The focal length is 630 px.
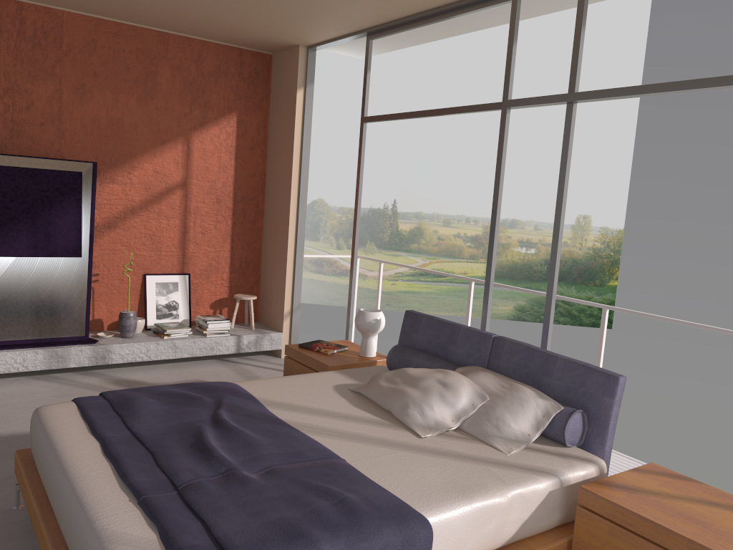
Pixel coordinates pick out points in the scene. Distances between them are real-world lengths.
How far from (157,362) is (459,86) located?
61.7ft

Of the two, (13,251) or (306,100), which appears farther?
(306,100)

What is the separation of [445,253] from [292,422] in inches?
802

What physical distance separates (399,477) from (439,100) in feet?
70.1

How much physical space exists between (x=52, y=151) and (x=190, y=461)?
4139mm

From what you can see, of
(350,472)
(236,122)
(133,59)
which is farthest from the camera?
(236,122)

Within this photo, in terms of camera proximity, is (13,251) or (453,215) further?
(453,215)

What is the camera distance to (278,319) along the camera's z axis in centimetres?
666

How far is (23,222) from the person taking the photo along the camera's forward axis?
5199 mm

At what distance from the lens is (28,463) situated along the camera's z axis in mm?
3096

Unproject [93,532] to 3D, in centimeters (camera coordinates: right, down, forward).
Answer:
(-90, 85, 210)

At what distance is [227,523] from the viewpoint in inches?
83.7

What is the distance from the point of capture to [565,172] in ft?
12.7

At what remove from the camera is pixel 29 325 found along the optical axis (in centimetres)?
528

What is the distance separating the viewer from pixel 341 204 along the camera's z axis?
76.5 feet

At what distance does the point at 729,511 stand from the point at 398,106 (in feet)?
70.2

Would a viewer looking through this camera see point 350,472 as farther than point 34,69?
No

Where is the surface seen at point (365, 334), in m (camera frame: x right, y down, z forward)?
(-0.01, 0.43, 4.59)

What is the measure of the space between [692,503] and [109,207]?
17.3 ft

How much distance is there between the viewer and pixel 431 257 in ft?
76.4

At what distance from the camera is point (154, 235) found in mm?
6251

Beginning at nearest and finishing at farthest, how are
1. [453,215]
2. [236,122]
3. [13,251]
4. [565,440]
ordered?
[565,440], [13,251], [236,122], [453,215]

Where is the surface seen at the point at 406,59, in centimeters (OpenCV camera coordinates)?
(141, -767, 2256)
